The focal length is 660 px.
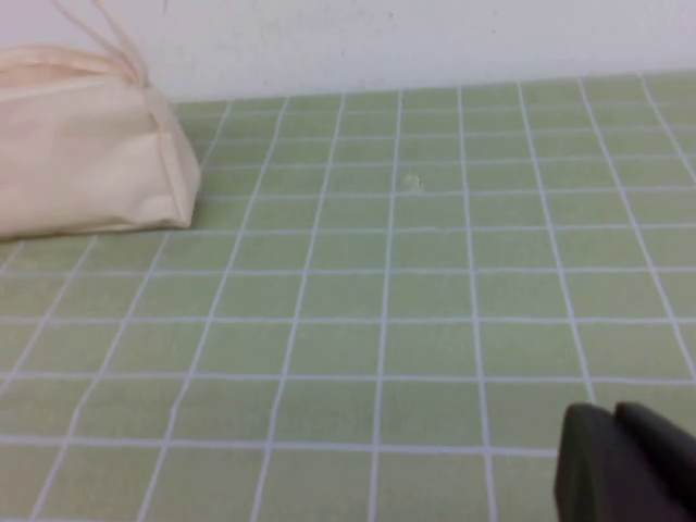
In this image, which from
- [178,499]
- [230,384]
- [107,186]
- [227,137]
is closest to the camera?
[178,499]

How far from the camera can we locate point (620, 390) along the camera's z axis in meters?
0.321

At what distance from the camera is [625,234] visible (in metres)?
0.412

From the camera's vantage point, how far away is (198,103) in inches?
23.16

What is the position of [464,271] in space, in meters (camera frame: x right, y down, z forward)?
(0.071, -0.002, 0.395)

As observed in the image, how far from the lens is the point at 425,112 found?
0.550 meters

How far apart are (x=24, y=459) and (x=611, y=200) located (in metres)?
0.376

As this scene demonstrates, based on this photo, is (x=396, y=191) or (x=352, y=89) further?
(x=352, y=89)

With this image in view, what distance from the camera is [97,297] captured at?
397 mm

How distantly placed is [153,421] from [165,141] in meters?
0.169

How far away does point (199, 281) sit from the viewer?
403mm

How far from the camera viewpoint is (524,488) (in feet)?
0.933

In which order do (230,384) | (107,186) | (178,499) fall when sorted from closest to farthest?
(178,499) → (230,384) → (107,186)

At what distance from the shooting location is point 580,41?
1.853ft

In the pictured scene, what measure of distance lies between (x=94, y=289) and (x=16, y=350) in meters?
0.056

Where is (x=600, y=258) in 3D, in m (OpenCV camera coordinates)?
(0.152, -0.010, 0.396)

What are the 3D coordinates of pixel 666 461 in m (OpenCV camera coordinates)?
(0.045, 0.026, 0.094)

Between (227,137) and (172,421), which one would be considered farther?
(227,137)

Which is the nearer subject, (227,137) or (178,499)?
(178,499)

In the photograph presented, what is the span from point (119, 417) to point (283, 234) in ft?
0.527

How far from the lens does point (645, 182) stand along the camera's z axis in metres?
0.453

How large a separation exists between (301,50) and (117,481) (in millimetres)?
400

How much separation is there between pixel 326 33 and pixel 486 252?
268mm
